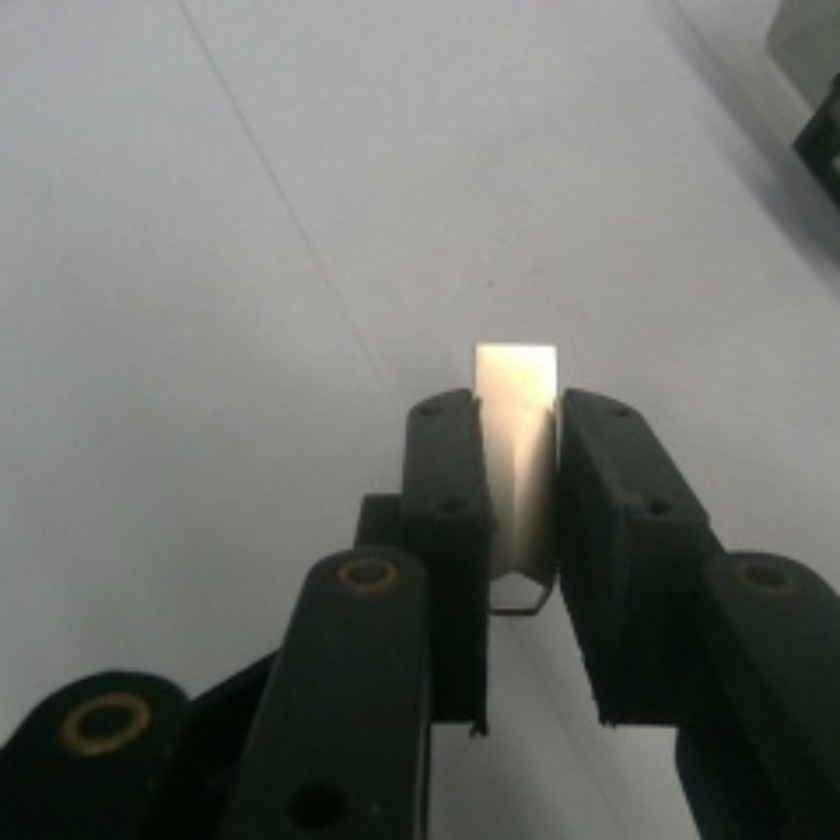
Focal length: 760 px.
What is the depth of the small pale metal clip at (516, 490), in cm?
9.6
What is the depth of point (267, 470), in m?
0.145
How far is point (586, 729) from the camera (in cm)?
13.0
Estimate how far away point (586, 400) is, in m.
0.097
